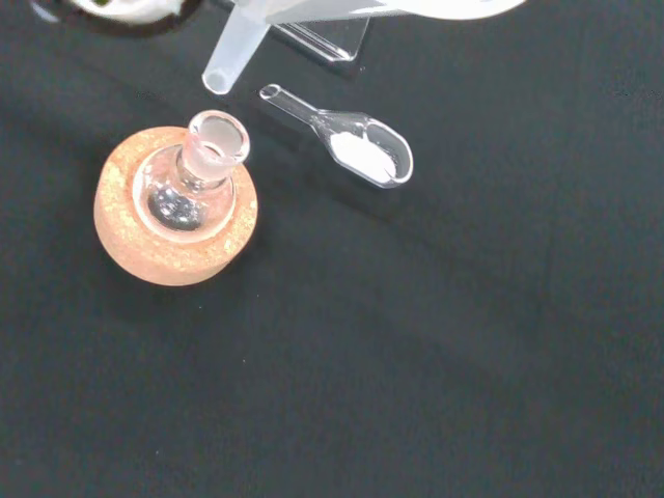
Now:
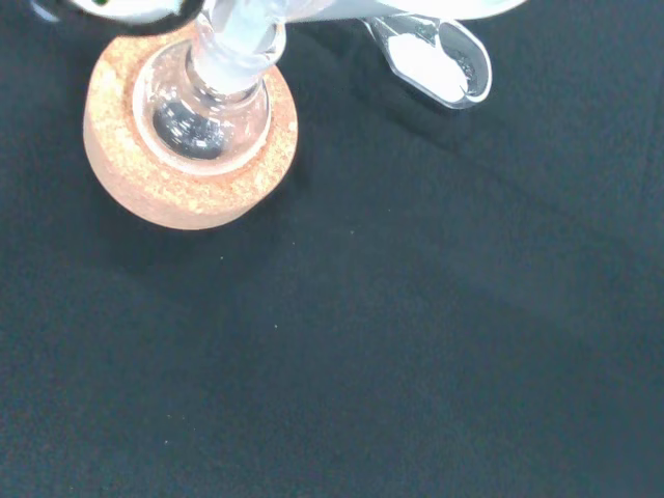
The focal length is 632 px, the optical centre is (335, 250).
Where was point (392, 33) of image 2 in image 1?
[332, 133]
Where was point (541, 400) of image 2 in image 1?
[467, 422]
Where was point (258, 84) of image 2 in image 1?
[227, 175]
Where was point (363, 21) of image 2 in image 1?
[310, 124]
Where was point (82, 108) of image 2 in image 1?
[93, 196]
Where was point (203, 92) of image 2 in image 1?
[187, 181]
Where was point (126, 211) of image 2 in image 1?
[126, 272]
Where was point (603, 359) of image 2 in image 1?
[520, 388]
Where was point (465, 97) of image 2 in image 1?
[392, 179]
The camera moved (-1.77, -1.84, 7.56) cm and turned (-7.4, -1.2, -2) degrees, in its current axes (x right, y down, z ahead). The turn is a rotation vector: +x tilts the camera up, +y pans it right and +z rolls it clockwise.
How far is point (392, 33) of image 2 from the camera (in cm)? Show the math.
Same point in image 1: (332, 133)
Lens distortion: small
Corrected for the turn = (332, 133) rotated by (7.4, 1.2, 2) degrees = (351, 46)
Shift in x = 351 - 392 = -41 px
Pixels from centre = 351 - 335 = 16 px
Depth = (focal length × move right - pixels from centre × move ahead) / shift = (632 × (-1.77) - 16 × 7.56) / (-41) = (-1118.64 - 120.96) / (-41) = -1239.6 / (-41) = 30.2 cm
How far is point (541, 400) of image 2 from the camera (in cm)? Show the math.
Same point in image 1: (467, 422)
Lens distortion: small
Corrected for the turn = (467, 422) rotated by (7.4, 1.2, 2) degrees = (473, 342)
Shift in x = 473 - 541 = -68 px
Pixels from centre = 473 - 335 = 138 px
Depth = (focal length × move right - pixels from centre × move ahead) / shift = (632 × (-1.77) - 138 × 7.56) / (-68) = (-1118.64 - 1043.28) / (-68) = -2161.92 / (-68) = 31.8 cm
